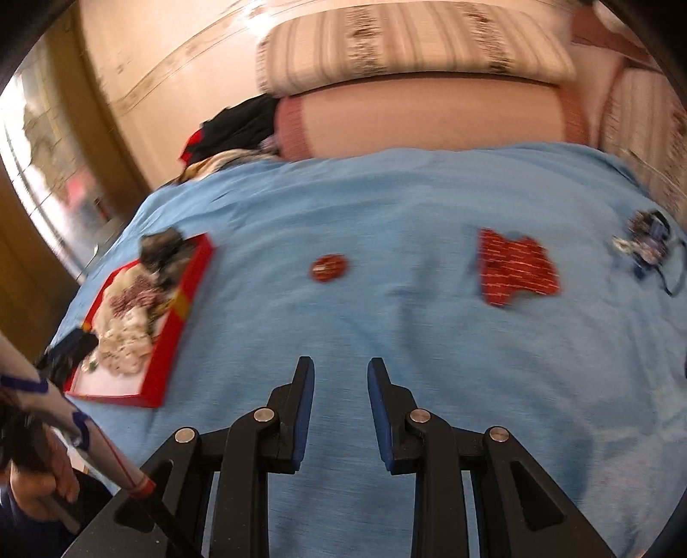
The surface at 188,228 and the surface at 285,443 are 20.3 in apart.
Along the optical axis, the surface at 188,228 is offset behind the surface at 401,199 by 5.2 in.
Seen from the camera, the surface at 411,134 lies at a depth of 19.0 in.
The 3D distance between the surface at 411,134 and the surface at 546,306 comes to 18.7 in.
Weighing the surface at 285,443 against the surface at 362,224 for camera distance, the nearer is the surface at 285,443.
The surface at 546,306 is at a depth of 7.1 in.
